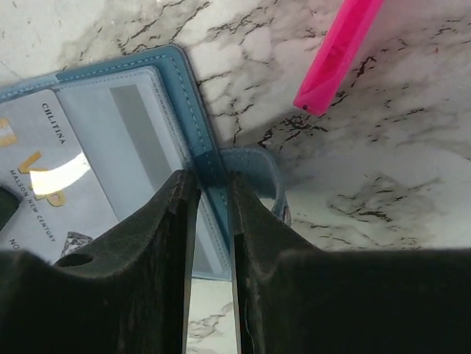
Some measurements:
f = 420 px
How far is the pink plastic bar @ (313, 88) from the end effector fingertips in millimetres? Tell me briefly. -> The fingertips are 64 mm from the pink plastic bar @ (313, 88).
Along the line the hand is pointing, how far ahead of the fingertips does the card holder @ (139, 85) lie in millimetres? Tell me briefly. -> 21 mm ahead.
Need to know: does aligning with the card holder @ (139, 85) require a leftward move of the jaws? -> Yep
